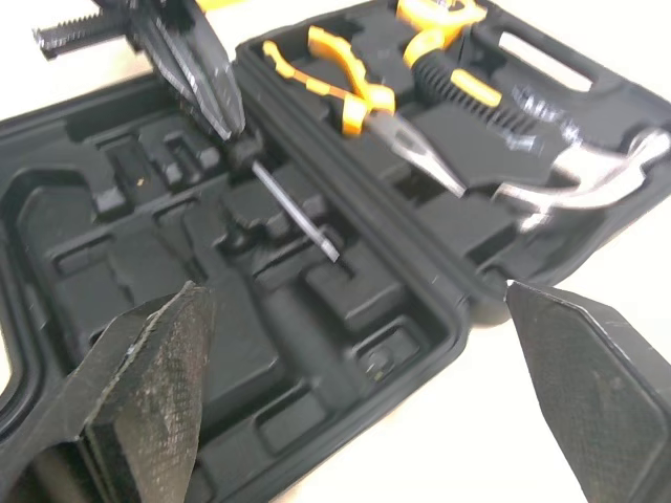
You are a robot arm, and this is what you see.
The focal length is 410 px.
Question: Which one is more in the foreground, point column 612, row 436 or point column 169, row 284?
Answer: Point column 612, row 436

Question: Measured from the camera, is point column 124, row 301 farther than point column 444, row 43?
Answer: No

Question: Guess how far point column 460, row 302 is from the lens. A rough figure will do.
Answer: 6 inches

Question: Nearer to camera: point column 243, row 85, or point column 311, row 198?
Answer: Point column 311, row 198

